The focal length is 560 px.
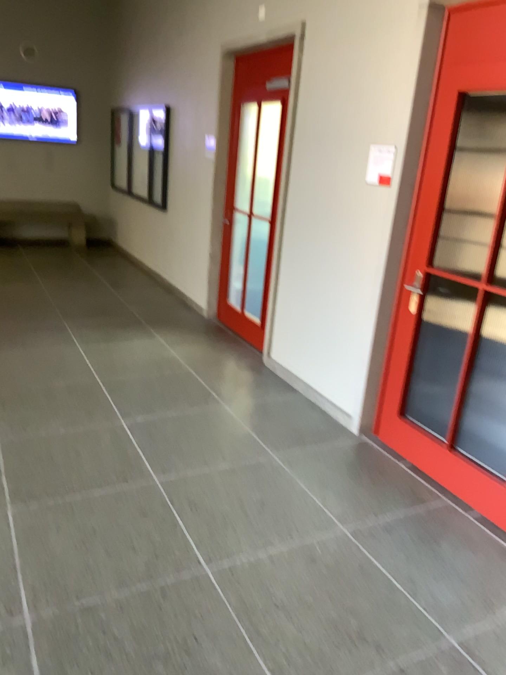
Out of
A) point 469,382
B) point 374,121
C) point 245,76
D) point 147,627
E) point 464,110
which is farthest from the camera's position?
point 245,76

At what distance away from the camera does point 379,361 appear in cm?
334

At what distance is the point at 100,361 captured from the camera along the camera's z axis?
14.5ft

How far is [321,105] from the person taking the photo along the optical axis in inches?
146

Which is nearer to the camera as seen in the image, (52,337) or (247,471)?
(247,471)

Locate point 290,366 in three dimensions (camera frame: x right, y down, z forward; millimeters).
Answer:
(286, 275, 4262)

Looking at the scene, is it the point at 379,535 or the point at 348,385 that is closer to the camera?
the point at 379,535

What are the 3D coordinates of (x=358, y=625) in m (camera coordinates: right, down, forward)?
(0.40, 1.10, 2.10)

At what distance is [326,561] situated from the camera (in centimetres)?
243

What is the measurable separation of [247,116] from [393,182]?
1.99m

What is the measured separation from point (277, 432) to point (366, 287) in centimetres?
105

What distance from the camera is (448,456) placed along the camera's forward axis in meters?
2.98

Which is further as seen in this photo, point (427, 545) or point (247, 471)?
point (247, 471)

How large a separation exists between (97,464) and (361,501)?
140 centimetres

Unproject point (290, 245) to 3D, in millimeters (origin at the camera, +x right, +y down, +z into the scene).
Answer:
(279, -625, 4160)

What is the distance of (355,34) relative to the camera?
11.0 feet

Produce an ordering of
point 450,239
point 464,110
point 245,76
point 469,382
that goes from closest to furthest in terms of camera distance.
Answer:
point 464,110 → point 469,382 → point 450,239 → point 245,76

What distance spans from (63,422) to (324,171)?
7.59 feet

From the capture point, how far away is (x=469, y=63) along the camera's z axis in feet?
8.93

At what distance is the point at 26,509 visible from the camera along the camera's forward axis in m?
2.61

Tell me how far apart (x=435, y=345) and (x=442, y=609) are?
1.37 metres

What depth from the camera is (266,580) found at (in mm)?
2303

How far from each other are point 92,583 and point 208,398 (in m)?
1.82
